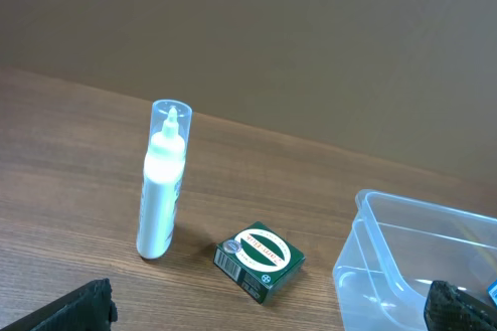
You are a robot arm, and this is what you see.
What direction, left or right, puts the gripper in line with the small green box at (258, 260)?
Options: left | right

left

How far ahead of the fingertips, along the approach axis, is the small green box?
Options: 0.076 m | 0.357 m | 0.165 m

0.165 m

